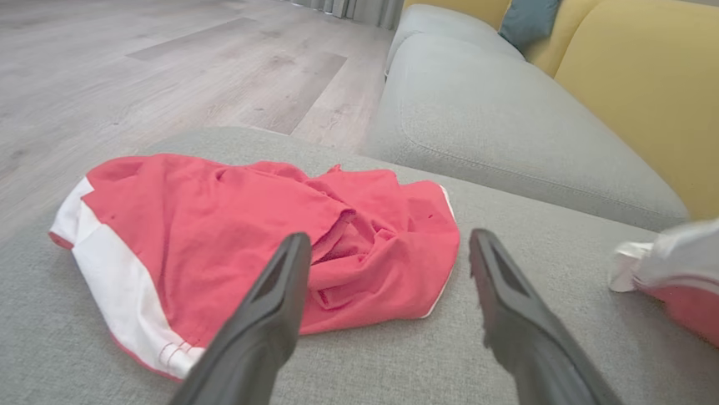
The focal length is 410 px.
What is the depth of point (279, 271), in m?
0.09
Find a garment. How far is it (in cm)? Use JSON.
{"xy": [173, 222], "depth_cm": 24.1}
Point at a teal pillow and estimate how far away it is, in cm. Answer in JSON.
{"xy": [525, 28], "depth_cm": 177.1}
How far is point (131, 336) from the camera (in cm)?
19.3
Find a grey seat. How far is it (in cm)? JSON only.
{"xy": [477, 122], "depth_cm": 70.5}
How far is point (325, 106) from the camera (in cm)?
158.0
